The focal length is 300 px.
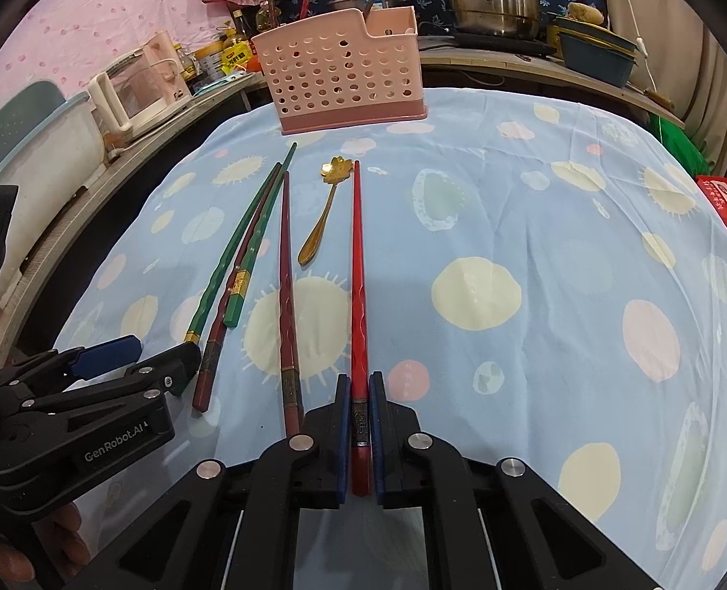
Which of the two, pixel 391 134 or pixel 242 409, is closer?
pixel 242 409

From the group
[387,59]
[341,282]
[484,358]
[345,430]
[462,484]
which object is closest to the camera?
[462,484]

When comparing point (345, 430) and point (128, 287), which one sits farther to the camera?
point (128, 287)

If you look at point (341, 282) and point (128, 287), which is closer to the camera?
point (341, 282)

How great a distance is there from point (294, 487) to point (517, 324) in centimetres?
11.6

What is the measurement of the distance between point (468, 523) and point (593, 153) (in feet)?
1.047

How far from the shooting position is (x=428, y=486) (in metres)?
0.059

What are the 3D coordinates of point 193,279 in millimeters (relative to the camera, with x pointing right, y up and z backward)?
(-125, 13, -196)

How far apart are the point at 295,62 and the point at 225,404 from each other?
0.346m

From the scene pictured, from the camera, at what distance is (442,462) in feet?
0.207

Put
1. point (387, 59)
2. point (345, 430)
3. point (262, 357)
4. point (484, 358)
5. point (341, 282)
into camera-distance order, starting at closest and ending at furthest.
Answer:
1. point (345, 430)
2. point (484, 358)
3. point (262, 357)
4. point (341, 282)
5. point (387, 59)

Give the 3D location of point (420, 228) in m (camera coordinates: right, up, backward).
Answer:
(0.035, 0.041, -0.179)

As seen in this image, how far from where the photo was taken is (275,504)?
4.9cm

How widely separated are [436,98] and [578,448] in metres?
0.403

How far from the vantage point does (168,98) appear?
53.3 centimetres

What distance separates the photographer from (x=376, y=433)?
7.9 centimetres

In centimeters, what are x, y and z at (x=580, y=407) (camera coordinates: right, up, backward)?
(9.2, -4.6, -9.6)

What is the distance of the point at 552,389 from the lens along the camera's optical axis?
0.344 ft

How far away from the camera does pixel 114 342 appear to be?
0.142 meters

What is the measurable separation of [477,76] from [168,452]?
80.8 centimetres

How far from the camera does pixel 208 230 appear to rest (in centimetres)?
23.0

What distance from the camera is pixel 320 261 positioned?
17.8 cm

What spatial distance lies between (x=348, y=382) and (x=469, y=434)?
0.053 metres
